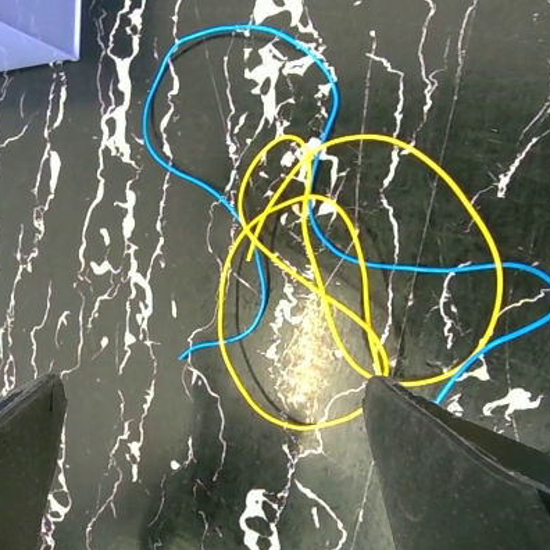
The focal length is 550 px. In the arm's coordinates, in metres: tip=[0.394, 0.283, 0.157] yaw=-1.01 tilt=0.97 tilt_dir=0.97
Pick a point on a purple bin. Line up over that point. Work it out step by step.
Purple bin: at (2, 22)
Where the gripper would land: (360, 352)
Offset right in the picture: about -0.177 m
Offset up in the picture: about 0.181 m
Picture right, in the arm's axes = (cos(yaw), sin(yaw)) = (cos(-1.01), sin(-1.01)) = (0.532, -0.847)
Picture up, in the arm's axes = (-sin(yaw), cos(yaw)) = (0.847, 0.532)
Move = offset right * picture right + offset up * picture up = -0.177 * (0.532, -0.847) + 0.181 * (0.847, 0.532) = (0.059, 0.246) m
Target = tip + move = (0.394, 0.283) + (0.059, 0.246) = (0.453, 0.529) m
Distance to move = sqrt(0.059^2 + 0.246^2) = 0.253 m
Already lined up (within 0.02 m)? 0.253 >= 0.02, so no
